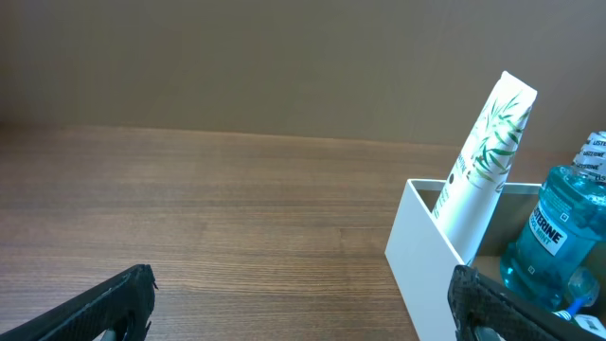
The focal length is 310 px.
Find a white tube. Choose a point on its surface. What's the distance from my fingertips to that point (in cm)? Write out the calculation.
Where the fingertips would meet: at (300, 280), depth ≈ 9.5 cm
White tube: at (470, 194), depth ≈ 22.9 cm
Forward = object depth - fingertip depth = 22.9 - 9.5 = 13.4 cm
Right of the fingertips ≈ 12.6 cm
Down from the fingertips ≈ -1.6 cm
Total distance = √(forward² + right² + down²) = √(13.4² + 12.6² + (-1.6)²) = 18.5 cm
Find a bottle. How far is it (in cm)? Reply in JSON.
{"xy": [562, 231], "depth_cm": 25.5}
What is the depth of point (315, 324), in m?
0.269
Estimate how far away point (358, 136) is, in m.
0.633
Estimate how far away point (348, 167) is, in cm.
52.7
